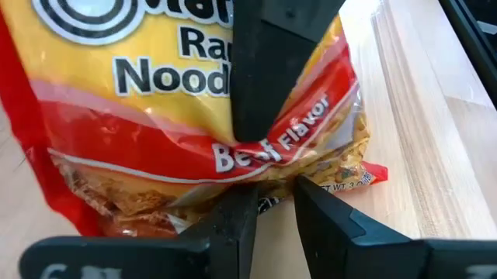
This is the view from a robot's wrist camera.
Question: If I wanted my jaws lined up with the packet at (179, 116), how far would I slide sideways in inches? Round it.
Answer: left by 1 inch

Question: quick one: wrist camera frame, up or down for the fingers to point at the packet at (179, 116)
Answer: up

